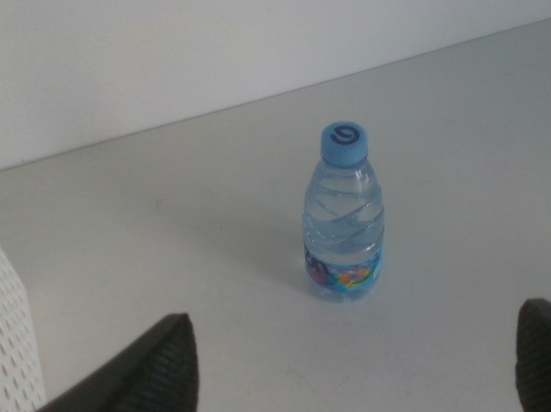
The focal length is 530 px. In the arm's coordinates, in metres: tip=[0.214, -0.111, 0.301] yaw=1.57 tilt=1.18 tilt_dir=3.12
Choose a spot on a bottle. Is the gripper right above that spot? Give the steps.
Bottle: at (345, 215)
Going straight down, the gripper lands: below the picture
Offset right in the picture ~ 0.001 m
Offset up in the picture ~ 0.189 m
Picture right, in the arm's axes = (cos(yaw), sin(yaw)) = (cos(1.57), sin(1.57)) = (0.001, 1.000)
Picture up, in the arm's axes = (-sin(yaw), cos(yaw)) = (-1.000, 0.001)
Move = offset right * picture right + offset up * picture up = 0.001 * (0.001, 1.000) + 0.189 * (-1.000, 0.001) = (-0.189, 0.001) m
New position = tip + move = (0.214, -0.111) + (-0.189, 0.001) = (0.025, -0.110) m
Distance to move = sqrt((-0.189)**2 + 0.001**2) = 0.189 m
Lined up (within 0.02 m)? 0.189 >= 0.02, so no
